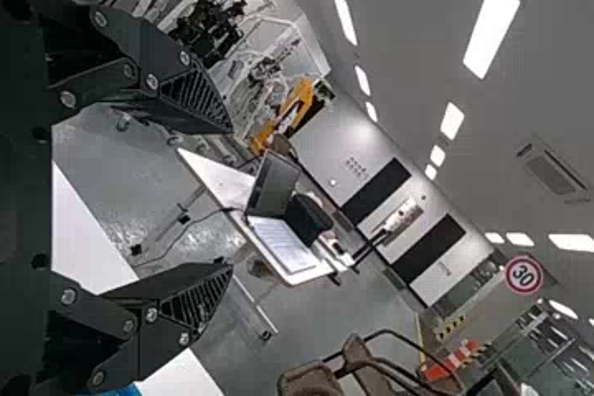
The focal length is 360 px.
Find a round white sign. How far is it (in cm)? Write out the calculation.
Position in the image: (522, 271)
Edge pixels: (523, 256), (523, 294)
Apparent size = 294 − 256 = 38 px
Actual size ≈ 47.1 cm
Distance from the camera = focal length × actual size / apparent size = 360 × 47.1 / 38 = 446.2 cm
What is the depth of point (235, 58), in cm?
495.0
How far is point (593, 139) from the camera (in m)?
3.002
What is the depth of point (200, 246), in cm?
241.9
